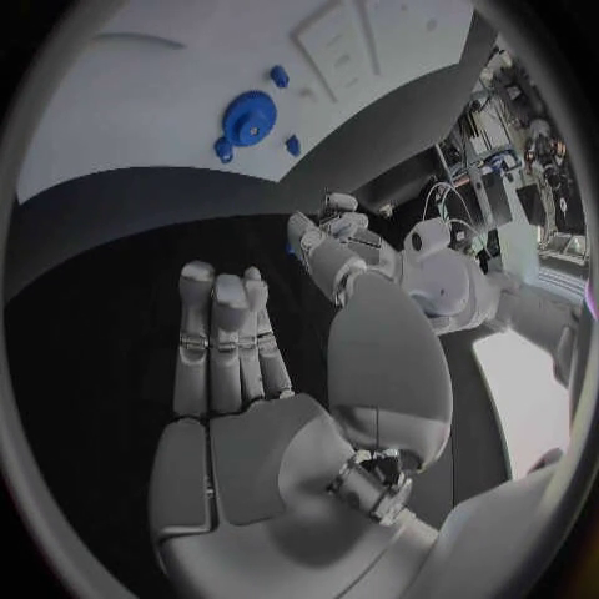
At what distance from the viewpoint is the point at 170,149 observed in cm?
12.2

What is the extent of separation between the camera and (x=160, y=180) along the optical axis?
0.152 meters

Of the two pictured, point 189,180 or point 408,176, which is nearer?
point 189,180

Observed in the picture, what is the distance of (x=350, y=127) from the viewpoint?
0.781 feet

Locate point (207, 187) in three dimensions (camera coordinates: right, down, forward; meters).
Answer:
(-0.139, -0.143, 0.228)

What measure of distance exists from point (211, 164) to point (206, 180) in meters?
0.036

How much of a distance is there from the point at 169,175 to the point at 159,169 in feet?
0.063

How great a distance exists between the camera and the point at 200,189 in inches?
8.60

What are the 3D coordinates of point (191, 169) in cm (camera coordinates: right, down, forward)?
(-13.5, -13.6, 17.2)

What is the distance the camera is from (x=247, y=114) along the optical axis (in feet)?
0.417

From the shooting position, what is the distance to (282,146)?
220 mm

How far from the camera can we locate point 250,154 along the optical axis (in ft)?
0.667

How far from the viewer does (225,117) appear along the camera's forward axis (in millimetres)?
126

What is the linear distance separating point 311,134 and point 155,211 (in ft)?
0.855

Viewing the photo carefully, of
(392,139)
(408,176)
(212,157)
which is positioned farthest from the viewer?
(408,176)

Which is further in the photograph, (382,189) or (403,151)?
(382,189)

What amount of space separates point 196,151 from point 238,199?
169mm

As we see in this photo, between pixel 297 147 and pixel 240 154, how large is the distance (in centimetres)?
8.2

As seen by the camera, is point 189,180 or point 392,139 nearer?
point 189,180

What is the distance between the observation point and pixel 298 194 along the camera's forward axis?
444 millimetres

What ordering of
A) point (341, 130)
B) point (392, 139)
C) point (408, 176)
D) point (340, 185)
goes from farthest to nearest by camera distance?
point (408, 176) → point (340, 185) → point (392, 139) → point (341, 130)

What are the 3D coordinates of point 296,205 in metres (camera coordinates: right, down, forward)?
(0.005, -0.244, 0.516)

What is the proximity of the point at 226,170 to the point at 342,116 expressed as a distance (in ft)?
0.629
